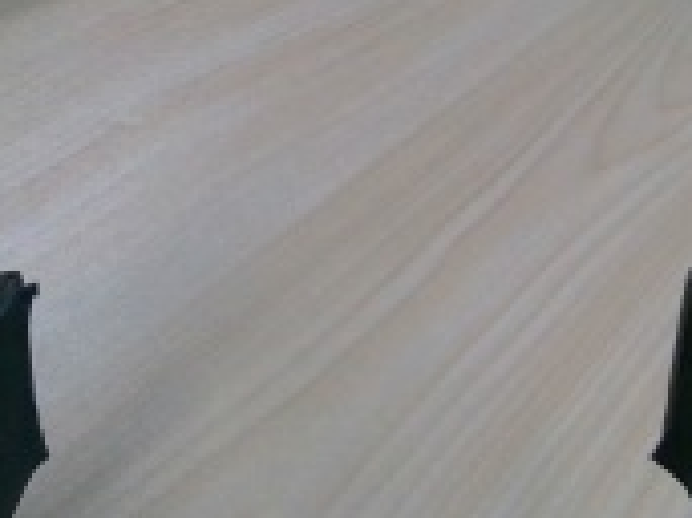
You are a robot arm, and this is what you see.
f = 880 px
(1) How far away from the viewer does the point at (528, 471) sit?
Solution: 0.189 m or so.
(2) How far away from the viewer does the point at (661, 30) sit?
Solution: 0.283 m or so.
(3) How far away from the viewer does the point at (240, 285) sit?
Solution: 0.176 m or so.
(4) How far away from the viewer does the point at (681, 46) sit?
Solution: 0.285 m or so.
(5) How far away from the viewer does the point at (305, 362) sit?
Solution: 0.176 m or so.
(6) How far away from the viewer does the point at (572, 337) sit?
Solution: 0.211 m or so.
